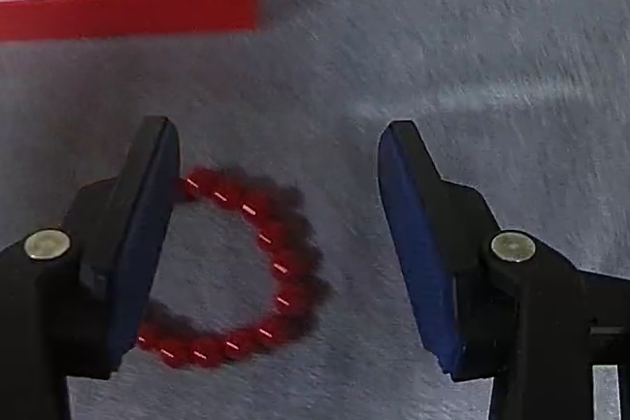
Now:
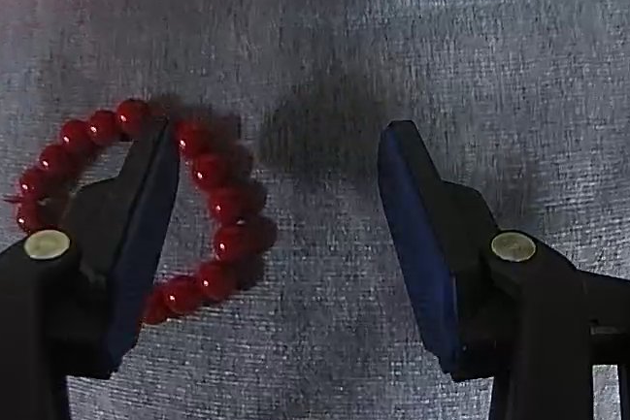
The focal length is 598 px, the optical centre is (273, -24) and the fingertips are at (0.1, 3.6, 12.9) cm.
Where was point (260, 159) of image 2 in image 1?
[318, 227]
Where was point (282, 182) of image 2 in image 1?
[336, 248]
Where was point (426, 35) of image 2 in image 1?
[465, 129]
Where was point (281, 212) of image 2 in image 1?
[334, 274]
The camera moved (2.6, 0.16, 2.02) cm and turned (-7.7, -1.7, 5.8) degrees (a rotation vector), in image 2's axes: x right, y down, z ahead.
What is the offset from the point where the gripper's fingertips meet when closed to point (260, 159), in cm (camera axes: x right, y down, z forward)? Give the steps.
In image 1: (318, 227)
Lens distortion: large, but it mostly cancels out here
Without the rotation = (318, 227) rotated by (7.7, 1.7, -5.8) degrees = (354, 131)
Shift in x = 354 - 260 = 94 px
Pixels from centre = 354 - 273 = 81 px
Depth = (focal length * move right - pixels from centre * move ahead) / shift = (598 * 2.6 - 81 * 2.02) / 94 = (1554.8 - 163.62) / 94 = 1391.18 / 94 = 14.8 cm
Right of the camera ~ -0.3 cm
Down from the camera ~ 4.7 cm
Offset = (right, down, depth) - fingertips = (-0.3, 4.7, 14.8) - (0.1, 3.6, 12.9) = (-0.4, 1.1, 1.9) cm
Would closing now pinch that exact spot? no
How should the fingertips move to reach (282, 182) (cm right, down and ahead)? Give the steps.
In image 1: (336, 248)
Lens distortion: large, but it mostly cancels out here
Without the rotation = (336, 248) rotated by (7.7, 1.7, -5.8) degrees = (373, 149)
Shift in x = 373 - 282 = 91 px
Pixels from centre = 373 - 273 = 100 px
Depth = (focal length * move right - pixels from centre * move ahead) / shift = (598 * 2.6 - 100 * 2.02) / 91 = (1554.8 - 202) / 91 = 1352.8 / 91 = 14.9 cm
Right of the camera ~ 0.2 cm
Down from the camera ~ 5.3 cm
Offset = (right, down, depth) - fingertips = (0.2, 5.3, 14.9) - (0.1, 3.6, 12.9) = (0.1, 1.7, 2.0) cm
Would closing now pinch that exact spot? no
